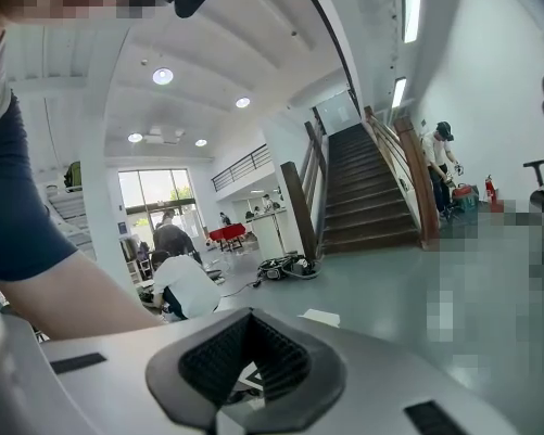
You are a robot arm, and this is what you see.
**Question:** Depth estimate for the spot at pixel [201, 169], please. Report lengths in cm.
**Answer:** 813.5 centimetres

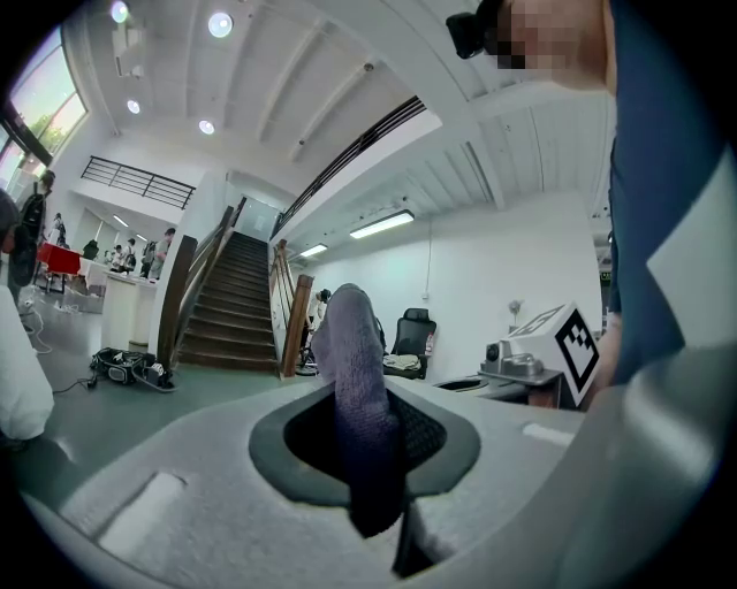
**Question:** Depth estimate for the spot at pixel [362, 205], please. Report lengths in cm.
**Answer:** 252.9 centimetres

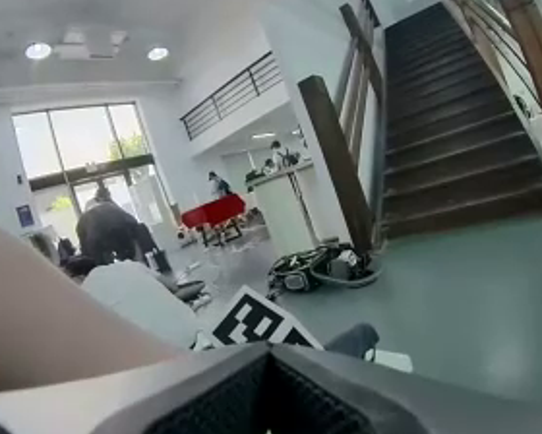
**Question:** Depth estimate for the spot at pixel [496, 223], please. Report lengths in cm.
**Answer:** 153.2 centimetres

